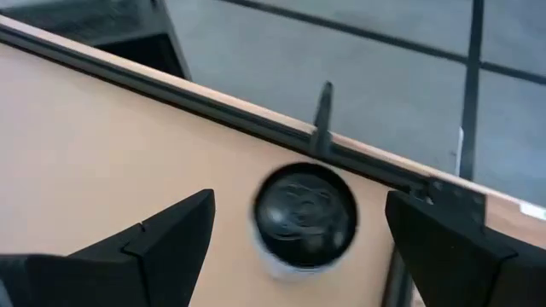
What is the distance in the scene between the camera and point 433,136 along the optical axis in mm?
1280

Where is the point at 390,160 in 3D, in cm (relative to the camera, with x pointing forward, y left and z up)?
(30.1, -12.5, -0.6)

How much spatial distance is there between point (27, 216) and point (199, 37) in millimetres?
1516

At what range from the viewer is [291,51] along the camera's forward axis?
1.554 meters

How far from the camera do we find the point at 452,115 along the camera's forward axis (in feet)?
4.399

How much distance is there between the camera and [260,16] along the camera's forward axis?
1.694 m

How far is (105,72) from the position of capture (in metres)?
0.367

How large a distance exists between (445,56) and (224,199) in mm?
1697

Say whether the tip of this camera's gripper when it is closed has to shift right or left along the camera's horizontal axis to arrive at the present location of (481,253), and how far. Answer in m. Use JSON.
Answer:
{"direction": "right", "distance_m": 0.037}

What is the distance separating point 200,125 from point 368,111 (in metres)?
1.156

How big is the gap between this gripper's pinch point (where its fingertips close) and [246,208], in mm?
183

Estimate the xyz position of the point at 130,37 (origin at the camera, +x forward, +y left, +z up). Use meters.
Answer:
(0.790, 0.418, 0.338)

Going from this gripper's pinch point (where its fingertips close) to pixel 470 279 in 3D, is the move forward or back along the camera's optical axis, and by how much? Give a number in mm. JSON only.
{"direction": "back", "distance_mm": 42}

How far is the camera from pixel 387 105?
1361mm

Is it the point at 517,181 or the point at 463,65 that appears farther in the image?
the point at 463,65

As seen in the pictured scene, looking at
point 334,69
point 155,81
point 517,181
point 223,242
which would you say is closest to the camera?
point 223,242

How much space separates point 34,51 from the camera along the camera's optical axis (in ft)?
1.277

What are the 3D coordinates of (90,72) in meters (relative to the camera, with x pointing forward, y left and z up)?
(0.373, 0.251, 0.111)

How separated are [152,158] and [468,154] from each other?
53.48 inches

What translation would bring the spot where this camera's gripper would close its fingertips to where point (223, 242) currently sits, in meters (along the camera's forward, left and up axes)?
(0.156, 0.060, -0.065)

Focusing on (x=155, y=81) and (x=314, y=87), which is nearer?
(x=155, y=81)

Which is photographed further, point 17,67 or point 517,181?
point 517,181

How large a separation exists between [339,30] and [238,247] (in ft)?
5.369

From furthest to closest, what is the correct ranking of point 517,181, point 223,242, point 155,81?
point 517,181 → point 155,81 → point 223,242

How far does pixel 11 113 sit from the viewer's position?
33.9 centimetres

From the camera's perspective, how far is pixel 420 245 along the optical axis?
8.6 cm

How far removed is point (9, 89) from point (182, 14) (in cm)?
154.5
